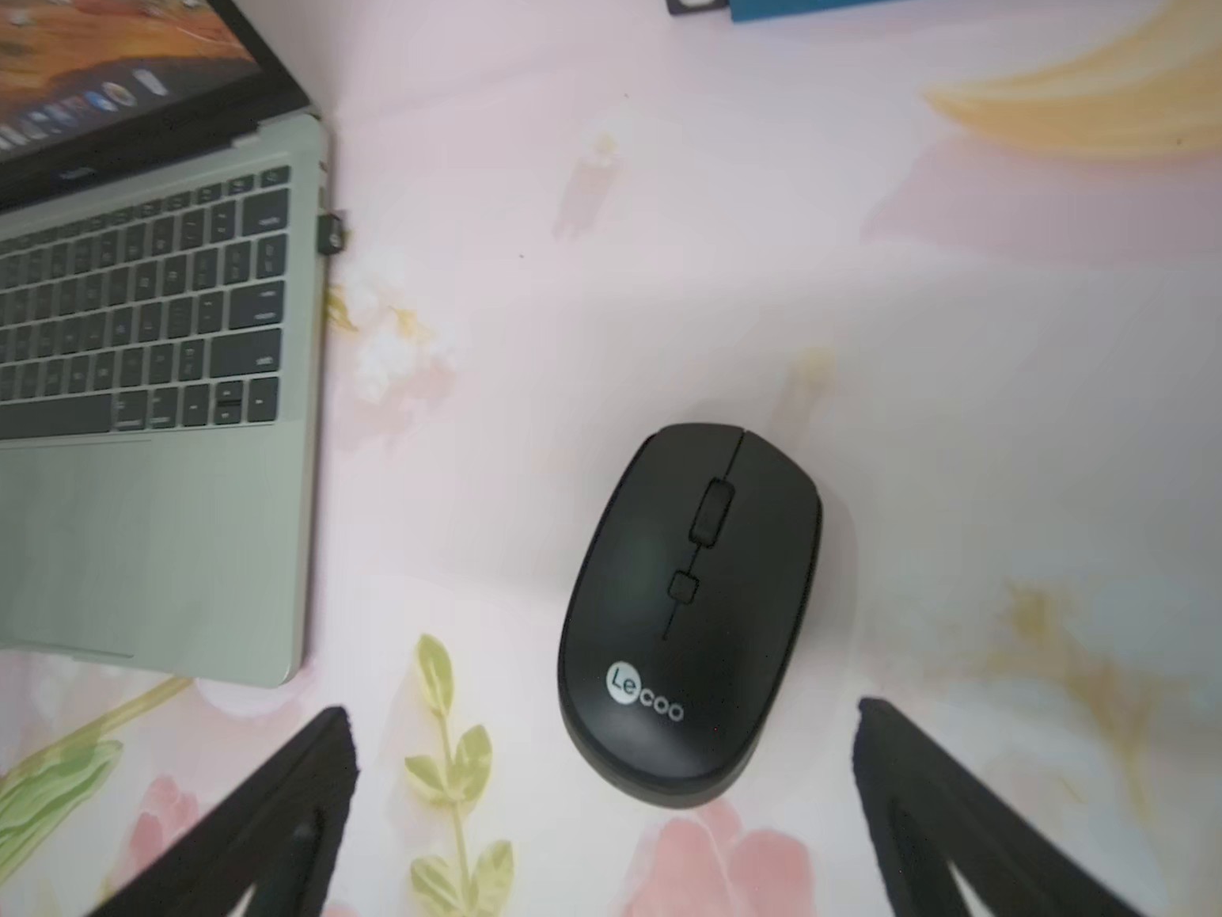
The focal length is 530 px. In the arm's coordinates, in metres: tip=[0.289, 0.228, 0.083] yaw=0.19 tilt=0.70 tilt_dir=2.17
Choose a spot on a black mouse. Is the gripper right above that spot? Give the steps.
Black mouse: at (687, 617)
Going straight down, the gripper lands at: (652, 678)
Offset right in the image ≈ 0.009 m
Offset up in the image ≈ 0.014 m
Image right, in the arm's axes = (cos(yaw), sin(yaw)) = (cos(0.19), sin(0.19)) = (0.982, 0.189)
Image up, in the arm's axes = (-sin(yaw), cos(yaw)) = (-0.189, 0.982)
Move = offset right × image right + offset up × image up = 0.009 × (0.982, 0.189) + 0.014 × (-0.189, 0.982) = (0.006, 0.015) m
New position = tip + move = (0.289, 0.228) + (0.006, 0.015) = (0.295, 0.243) m
Distance to move = √(0.006² + 0.015²) = 0.016 m
Lined up (within 0.02 m)? 0.016 < 0.02, so yes
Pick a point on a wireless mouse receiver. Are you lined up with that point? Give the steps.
Wireless mouse receiver: at (332, 233)
Going straight down, the gripper lands at: (652, 678)
Offset right in the image ≈ -0.133 m
Offset up in the image ≈ 0.142 m
Image right, in the arm's axes = (cos(yaw), sin(yaw)) = (cos(0.19), sin(0.19)) = (0.982, 0.189)
Image up, in the arm's axes = (-sin(yaw), cos(yaw)) = (-0.189, 0.982)
Move = offset right × image right + offset up × image up = -0.133 × (0.982, 0.189) + 0.142 × (-0.189, 0.982) = (-0.157, 0.114) m
New position = tip + move = (0.289, 0.228) + (-0.157, 0.114) = (0.132, 0.342) m
Distance to move = √((-0.157)² + 0.114²) = 0.194 m
Lined up (within 0.02 m)? 0.194 ≥ 0.02, so no
